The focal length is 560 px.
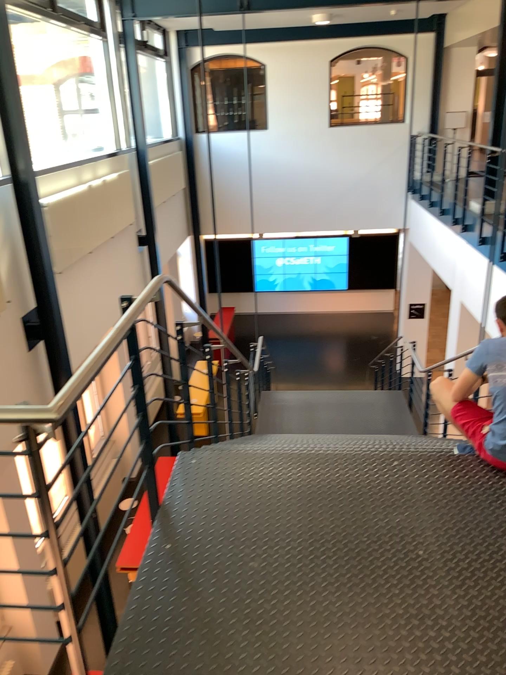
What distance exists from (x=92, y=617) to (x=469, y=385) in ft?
6.29

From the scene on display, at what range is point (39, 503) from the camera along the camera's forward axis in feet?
4.97

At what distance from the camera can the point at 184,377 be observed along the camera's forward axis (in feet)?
11.3

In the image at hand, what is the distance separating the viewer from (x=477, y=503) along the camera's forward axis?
93.8 inches

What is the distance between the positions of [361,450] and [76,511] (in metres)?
1.56

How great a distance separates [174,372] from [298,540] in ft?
4.39

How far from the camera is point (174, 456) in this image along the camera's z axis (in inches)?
117

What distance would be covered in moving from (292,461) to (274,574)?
0.74 metres

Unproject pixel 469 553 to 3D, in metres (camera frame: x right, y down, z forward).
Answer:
(0.82, 0.85, 2.12)

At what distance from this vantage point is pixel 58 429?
1.61 m

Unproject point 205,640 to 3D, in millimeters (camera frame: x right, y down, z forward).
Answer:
(-150, 1008, 1819)

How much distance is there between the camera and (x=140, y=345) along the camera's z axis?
97.3 inches

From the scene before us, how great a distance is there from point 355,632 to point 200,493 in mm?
943

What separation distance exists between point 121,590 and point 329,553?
787 millimetres

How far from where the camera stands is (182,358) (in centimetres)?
338

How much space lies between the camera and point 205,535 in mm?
2281

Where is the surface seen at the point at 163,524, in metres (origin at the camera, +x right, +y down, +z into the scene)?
(-0.37, 0.82, 2.36)

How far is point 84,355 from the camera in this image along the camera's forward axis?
6.25ft
